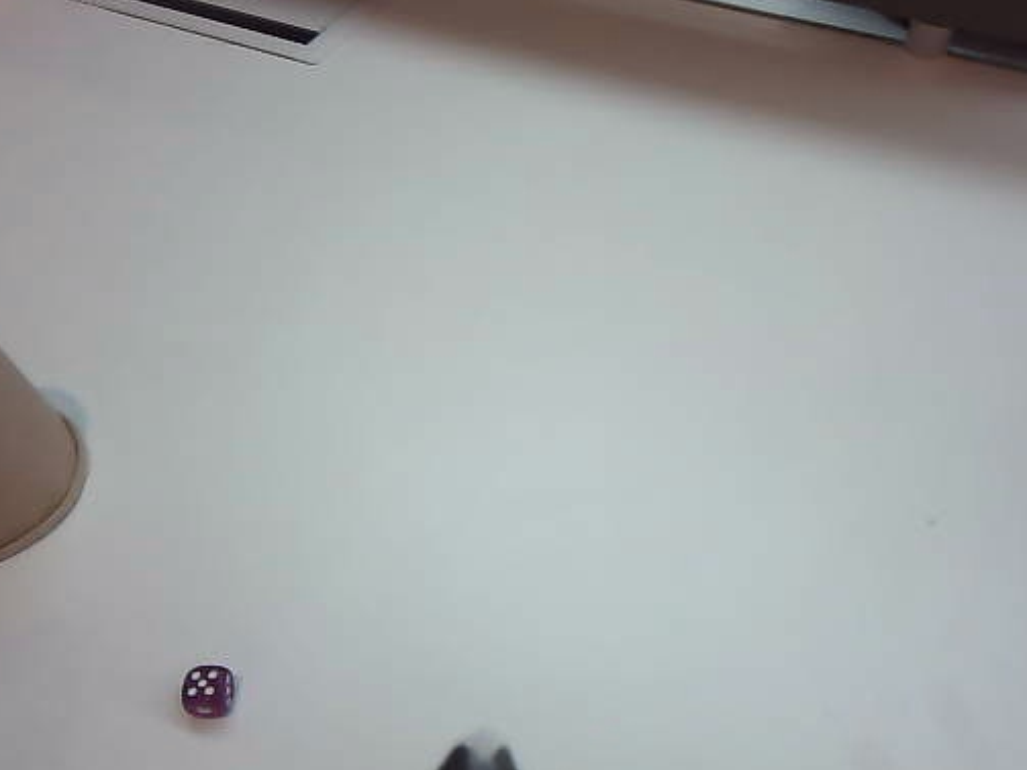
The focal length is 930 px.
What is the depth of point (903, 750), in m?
0.278
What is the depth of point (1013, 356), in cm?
38.0
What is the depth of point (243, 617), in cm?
30.2
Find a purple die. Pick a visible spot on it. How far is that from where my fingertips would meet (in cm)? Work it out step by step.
Where the fingertips would meet: pixel (480, 749), depth ≈ 9.6 cm
Purple die: pixel (211, 693), depth ≈ 27.6 cm
Forward = object depth − fingertip depth = 27.6 − 9.6 = 18.0 cm
Right of the fingertips ≈ -9.6 cm
Down from the fingertips ≈ 5.3 cm
Total distance = √(forward² + right² + down²) = √(18.0² + (-9.6)² + 5.3²) = 21.1 cm
